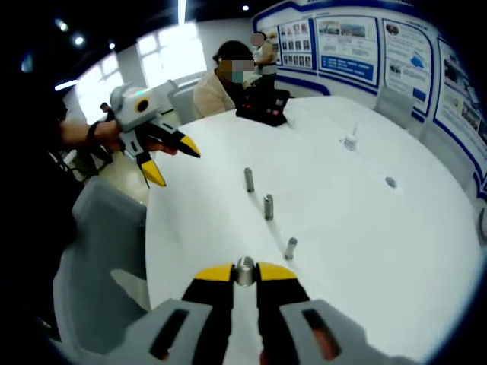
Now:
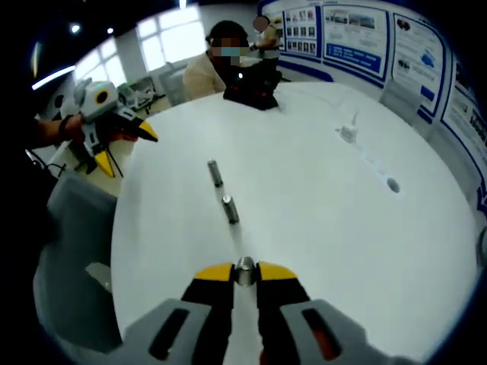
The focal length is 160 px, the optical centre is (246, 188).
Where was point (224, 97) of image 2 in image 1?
[237, 115]
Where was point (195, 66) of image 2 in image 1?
[206, 85]
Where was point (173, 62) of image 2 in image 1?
[174, 80]
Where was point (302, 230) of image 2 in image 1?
[324, 222]
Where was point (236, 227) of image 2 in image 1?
[271, 224]
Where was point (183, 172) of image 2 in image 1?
[214, 182]
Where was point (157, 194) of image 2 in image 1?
[190, 201]
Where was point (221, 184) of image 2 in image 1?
[253, 190]
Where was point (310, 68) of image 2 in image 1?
[307, 81]
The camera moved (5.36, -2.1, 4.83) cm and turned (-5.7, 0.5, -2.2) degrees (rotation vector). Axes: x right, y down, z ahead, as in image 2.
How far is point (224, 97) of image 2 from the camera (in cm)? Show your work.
In image 1: (237, 115)
Lens distortion: too large to triangulate
Estimated depth ≈ 55.0 cm
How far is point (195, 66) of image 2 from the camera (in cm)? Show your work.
In image 1: (206, 85)
Lens distortion: too large to triangulate
Estimated depth ≈ 59.7 cm
